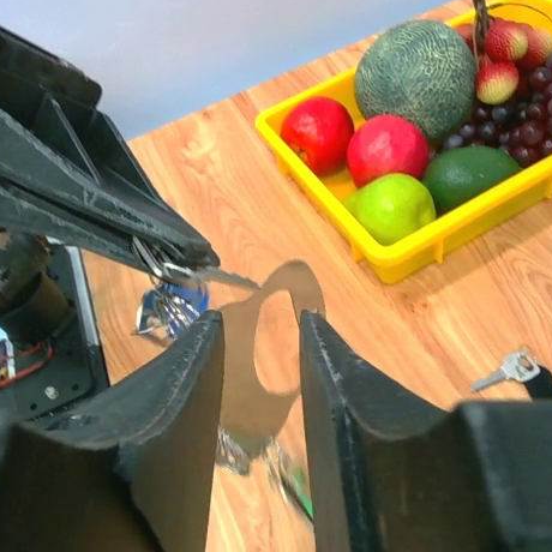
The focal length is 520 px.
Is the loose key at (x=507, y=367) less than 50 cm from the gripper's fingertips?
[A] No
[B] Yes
[B]
